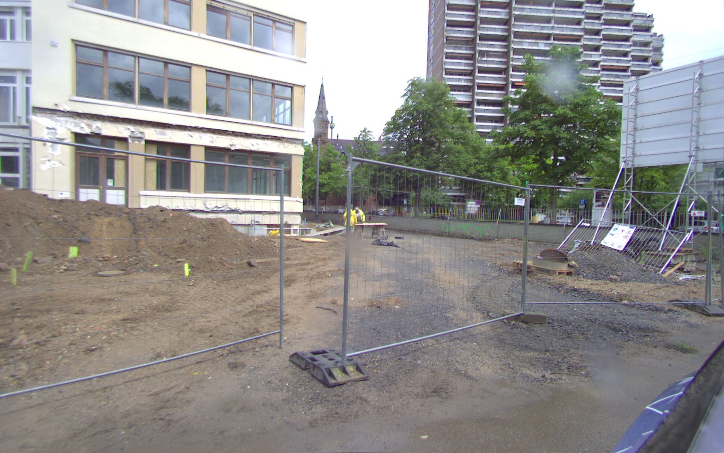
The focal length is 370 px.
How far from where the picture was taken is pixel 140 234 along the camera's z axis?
10.3 metres

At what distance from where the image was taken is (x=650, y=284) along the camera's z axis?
8185mm

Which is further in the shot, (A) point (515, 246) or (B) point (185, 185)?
(B) point (185, 185)

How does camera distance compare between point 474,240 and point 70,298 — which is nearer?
point 70,298

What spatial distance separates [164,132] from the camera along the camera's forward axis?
19.9 meters

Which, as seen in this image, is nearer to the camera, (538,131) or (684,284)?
(684,284)

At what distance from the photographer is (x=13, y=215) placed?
921 cm

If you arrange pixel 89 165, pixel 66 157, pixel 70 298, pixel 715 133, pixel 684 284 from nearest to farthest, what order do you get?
1. pixel 70 298
2. pixel 684 284
3. pixel 715 133
4. pixel 66 157
5. pixel 89 165

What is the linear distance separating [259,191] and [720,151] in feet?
68.4

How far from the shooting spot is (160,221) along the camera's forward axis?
35.9ft

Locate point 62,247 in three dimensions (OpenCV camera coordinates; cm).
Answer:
(-749, 63, 951)

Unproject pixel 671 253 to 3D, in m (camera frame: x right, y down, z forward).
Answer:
(9.95, 0.94, 11.85)

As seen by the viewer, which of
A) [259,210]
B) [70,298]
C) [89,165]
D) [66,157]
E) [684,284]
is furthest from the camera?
[89,165]

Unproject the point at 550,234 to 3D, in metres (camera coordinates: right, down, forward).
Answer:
(9.60, 0.59, 18.56)

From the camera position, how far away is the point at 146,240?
10252mm

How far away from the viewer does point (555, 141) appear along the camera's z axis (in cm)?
2331

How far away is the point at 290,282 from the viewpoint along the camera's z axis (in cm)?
764

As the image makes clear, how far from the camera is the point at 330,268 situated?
10.1m

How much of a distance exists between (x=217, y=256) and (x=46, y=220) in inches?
168

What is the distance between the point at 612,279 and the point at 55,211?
14.2 m

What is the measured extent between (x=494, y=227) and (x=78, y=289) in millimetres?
19844

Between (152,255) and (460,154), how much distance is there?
24902 mm

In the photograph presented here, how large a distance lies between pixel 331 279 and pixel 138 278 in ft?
12.6
